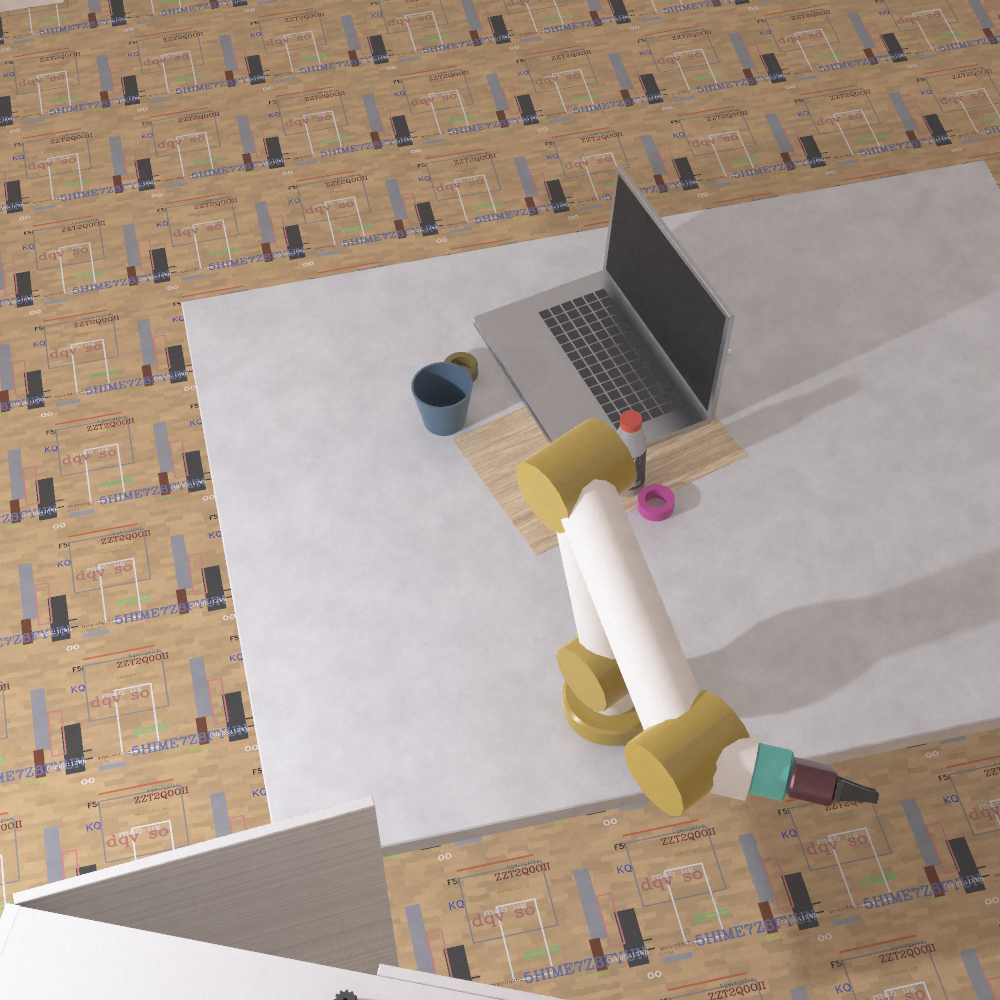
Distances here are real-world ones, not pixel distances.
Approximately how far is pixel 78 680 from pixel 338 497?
0.807 metres

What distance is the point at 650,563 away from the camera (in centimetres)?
284.2

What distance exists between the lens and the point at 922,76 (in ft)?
14.393

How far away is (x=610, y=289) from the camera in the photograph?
3.148 metres

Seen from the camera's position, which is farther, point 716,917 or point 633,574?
point 716,917

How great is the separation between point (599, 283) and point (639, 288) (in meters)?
0.103

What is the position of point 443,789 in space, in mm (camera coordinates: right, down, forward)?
(-72, 369, 2631)

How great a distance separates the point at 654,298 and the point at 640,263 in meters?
0.057

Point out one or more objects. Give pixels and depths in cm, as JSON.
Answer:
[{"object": "cup", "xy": [442, 397], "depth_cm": 301.9}]

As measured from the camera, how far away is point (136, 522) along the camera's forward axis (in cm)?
370.1

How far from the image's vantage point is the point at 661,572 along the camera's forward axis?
9.293 feet

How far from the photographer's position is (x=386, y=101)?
4.383 meters

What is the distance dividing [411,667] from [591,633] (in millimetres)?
318

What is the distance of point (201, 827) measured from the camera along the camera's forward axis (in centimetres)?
331.4

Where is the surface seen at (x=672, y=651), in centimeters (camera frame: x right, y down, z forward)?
(19.0, 16.7, 227.1)

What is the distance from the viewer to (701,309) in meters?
2.899

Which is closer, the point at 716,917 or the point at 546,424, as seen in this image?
the point at 546,424

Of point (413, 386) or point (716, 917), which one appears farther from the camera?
point (716, 917)
